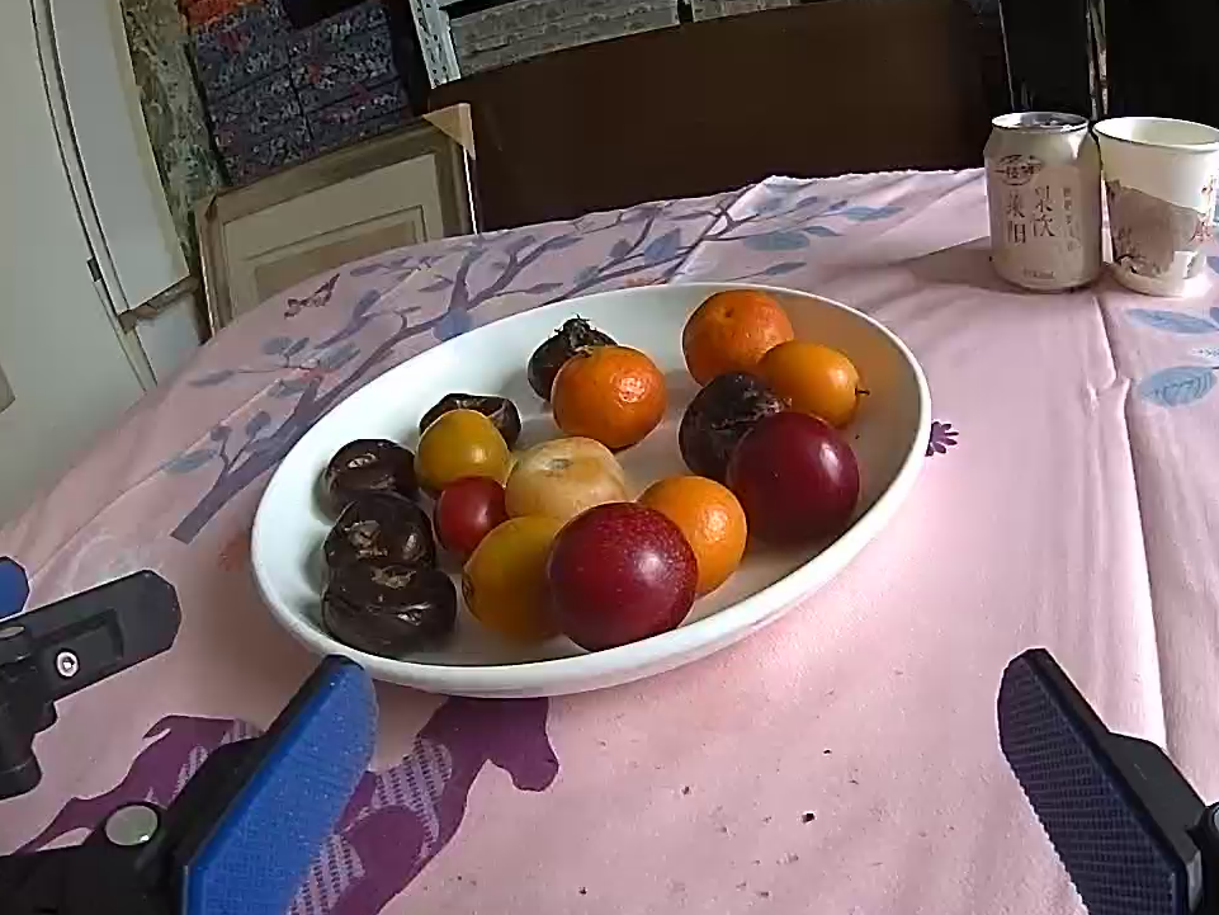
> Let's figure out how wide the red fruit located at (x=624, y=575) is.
Best guess: 3.6 cm.
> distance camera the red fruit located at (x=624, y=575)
About 18.1 cm from the camera.
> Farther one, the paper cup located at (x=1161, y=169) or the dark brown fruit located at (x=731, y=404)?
The farther one is the paper cup.
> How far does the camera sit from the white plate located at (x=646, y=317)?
Roughly 38.1 cm.
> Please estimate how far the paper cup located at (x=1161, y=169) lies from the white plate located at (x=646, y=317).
It's about 26.7 cm.
